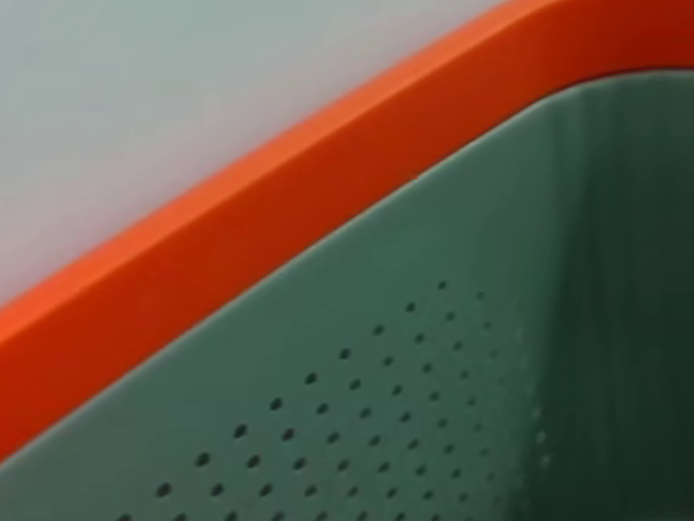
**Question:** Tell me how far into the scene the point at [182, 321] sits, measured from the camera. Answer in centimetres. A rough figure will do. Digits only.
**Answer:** 21

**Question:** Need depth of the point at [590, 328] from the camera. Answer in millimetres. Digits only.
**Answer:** 293

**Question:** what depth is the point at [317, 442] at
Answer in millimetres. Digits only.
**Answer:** 248

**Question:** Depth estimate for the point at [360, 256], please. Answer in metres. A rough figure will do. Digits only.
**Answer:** 0.23

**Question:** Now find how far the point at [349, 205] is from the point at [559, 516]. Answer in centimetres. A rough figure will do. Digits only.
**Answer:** 15

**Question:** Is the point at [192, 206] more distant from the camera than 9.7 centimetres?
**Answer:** yes

